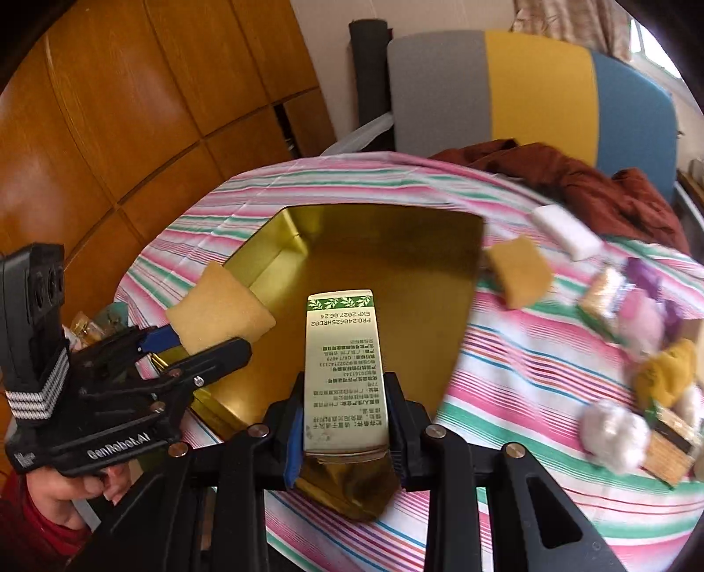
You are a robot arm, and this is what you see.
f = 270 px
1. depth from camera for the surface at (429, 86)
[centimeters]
67.6 cm
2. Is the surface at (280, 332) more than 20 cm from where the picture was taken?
Yes
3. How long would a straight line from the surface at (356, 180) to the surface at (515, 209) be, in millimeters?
289 mm
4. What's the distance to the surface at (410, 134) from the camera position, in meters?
0.848 m
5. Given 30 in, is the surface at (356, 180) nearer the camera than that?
Yes
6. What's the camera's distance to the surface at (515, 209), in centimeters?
30.9 cm
